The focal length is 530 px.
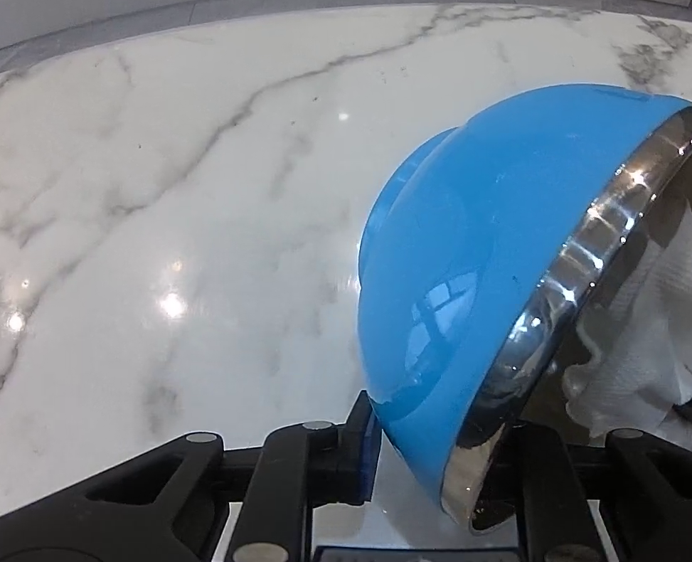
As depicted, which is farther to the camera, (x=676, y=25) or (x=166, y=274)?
(x=676, y=25)

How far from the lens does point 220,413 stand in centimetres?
18.8

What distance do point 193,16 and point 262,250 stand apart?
44.79 inches

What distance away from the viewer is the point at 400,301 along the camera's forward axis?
0.107 m

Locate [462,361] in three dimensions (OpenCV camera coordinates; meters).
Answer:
(0.020, 0.014, 0.090)

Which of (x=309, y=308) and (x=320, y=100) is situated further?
(x=320, y=100)

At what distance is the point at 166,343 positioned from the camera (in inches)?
8.04

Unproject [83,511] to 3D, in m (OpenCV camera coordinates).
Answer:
(-0.041, 0.034, 0.068)

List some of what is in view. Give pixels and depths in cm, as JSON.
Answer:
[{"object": "bowl", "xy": [478, 257], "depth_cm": 9.3}, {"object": "glossy desk", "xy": [136, 201], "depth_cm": 24.7}]

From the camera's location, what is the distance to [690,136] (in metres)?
0.081

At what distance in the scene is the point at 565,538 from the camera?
2.42 inches

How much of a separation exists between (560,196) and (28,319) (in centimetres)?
22.5

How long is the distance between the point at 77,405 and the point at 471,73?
0.900 feet

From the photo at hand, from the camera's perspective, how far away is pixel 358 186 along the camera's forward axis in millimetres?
246

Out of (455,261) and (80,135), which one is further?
(80,135)

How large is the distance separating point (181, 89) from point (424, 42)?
0.156 meters

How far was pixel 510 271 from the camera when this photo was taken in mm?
87

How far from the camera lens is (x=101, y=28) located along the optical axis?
113.3cm
